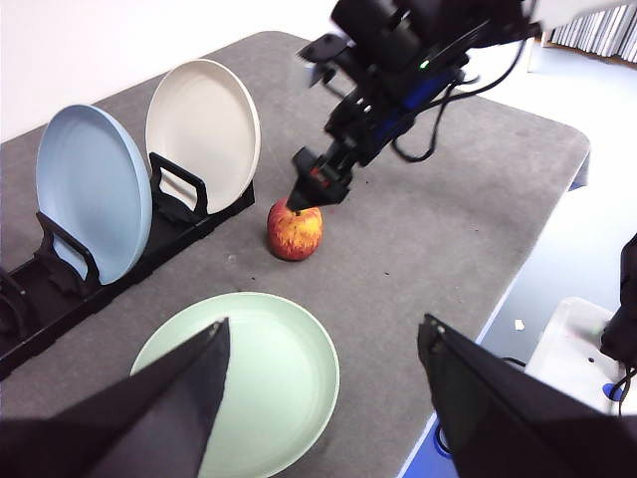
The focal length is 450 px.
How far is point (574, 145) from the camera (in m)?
0.763
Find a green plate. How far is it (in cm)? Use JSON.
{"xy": [248, 389], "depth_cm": 44.2}
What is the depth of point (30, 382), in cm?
46.2
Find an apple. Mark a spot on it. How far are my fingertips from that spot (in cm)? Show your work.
Where the fingertips would meet: at (325, 330), depth ≈ 13.3 cm
Apple: at (295, 229), depth ≈ 53.3 cm
Forward = object depth - fingertip depth = 53.3 - 13.3 = 40.0 cm
Right of the fingertips ≈ -3.6 cm
Down from the fingertips ≈ -3.9 cm
Straight-line distance = √(forward² + right² + down²) = √(40.0² + (-3.6)² + (-3.9)²) = 40.4 cm
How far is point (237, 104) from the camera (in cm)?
57.5
